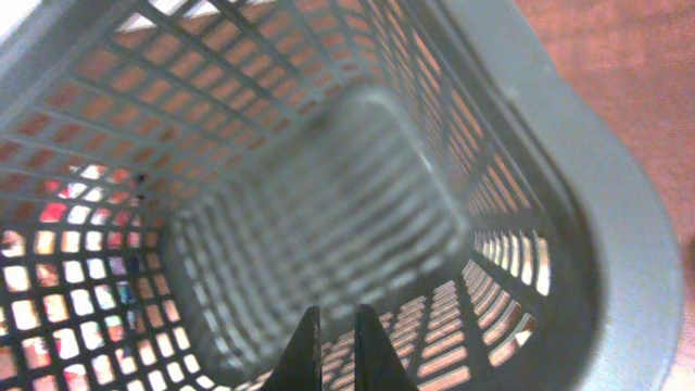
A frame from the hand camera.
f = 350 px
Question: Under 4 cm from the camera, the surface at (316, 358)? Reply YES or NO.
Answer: NO

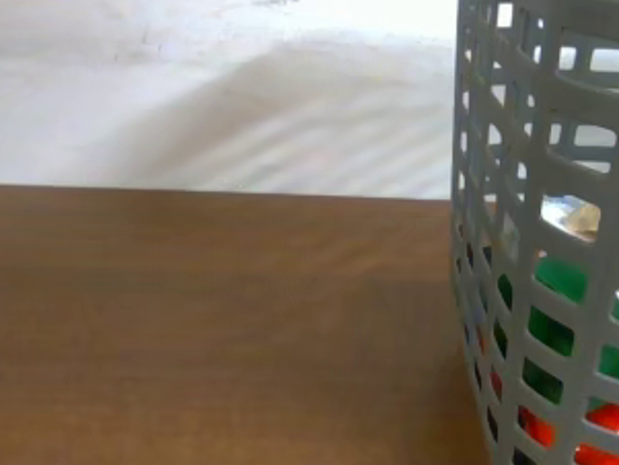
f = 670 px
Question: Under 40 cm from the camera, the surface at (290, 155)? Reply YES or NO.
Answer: NO

